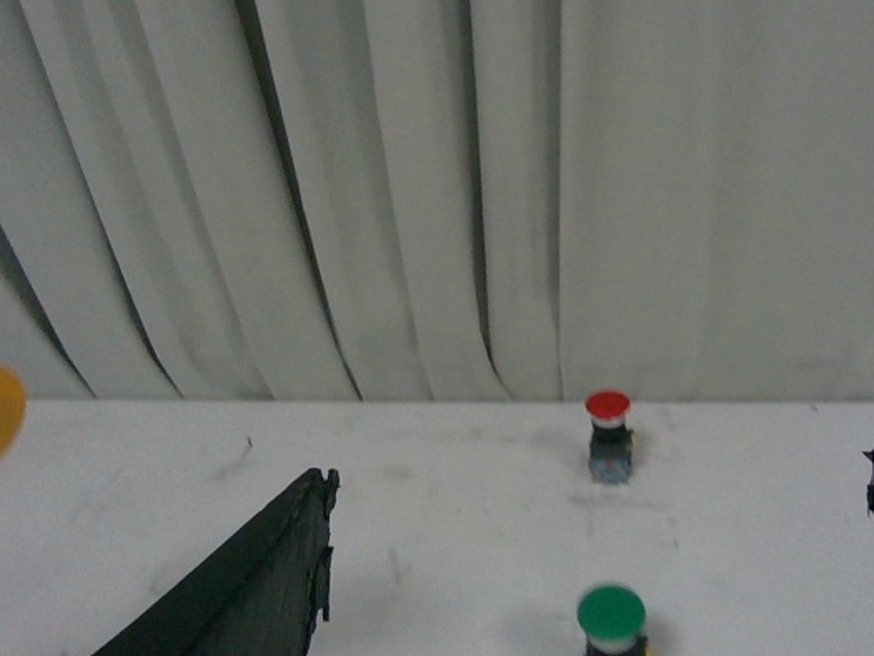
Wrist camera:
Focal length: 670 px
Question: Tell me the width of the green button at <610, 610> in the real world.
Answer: approximately 3.7 cm

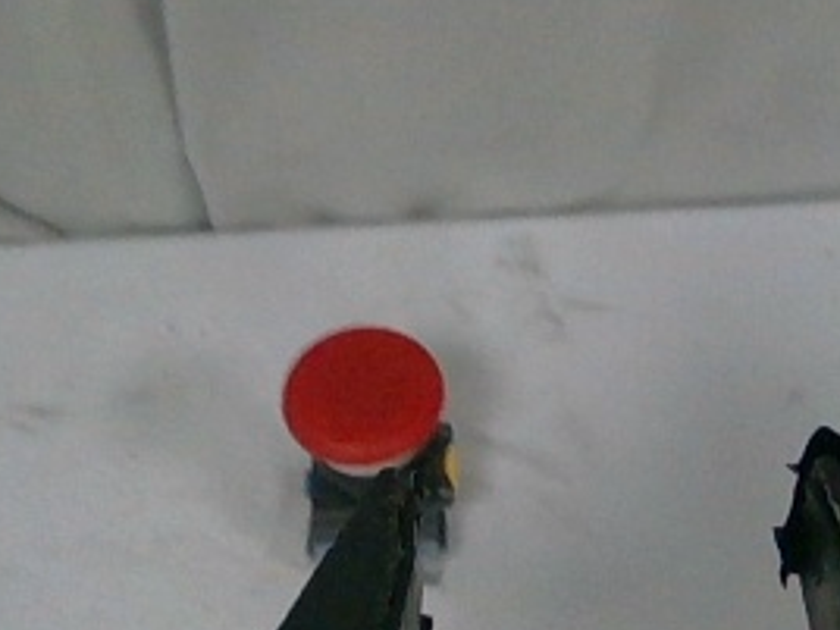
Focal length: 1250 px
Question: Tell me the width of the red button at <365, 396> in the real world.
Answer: approximately 3.8 cm

